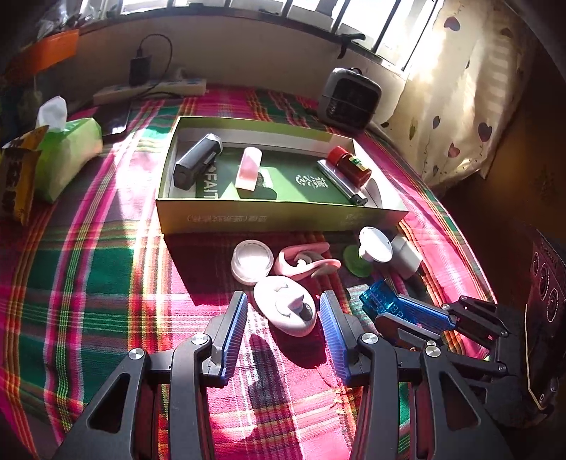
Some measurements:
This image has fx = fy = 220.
- What distance is the spot at pixel (x=337, y=252) from the camera at, in cm? No need to be exact. Format: JSON
- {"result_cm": 19}
- What distance is the spot at pixel (x=403, y=280) from the camera at, in cm? No need to be exact. Format: JSON
- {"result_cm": 19}
- What distance is the spot at pixel (x=325, y=390) from the camera at, in cm? No need to be exact. Format: JSON
- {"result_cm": 11}
- What distance is the spot at pixel (x=275, y=248) from the camera at, in cm? No need to be exact. Format: JSON
- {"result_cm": 17}
- What distance is the spot at pixel (x=126, y=325) from the camera at, in cm? No need to be exact. Format: JSON
- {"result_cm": 10}
- What distance is the spot at pixel (x=350, y=73) from the camera at, in cm? No need to be exact. Format: JSON
- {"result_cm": 32}
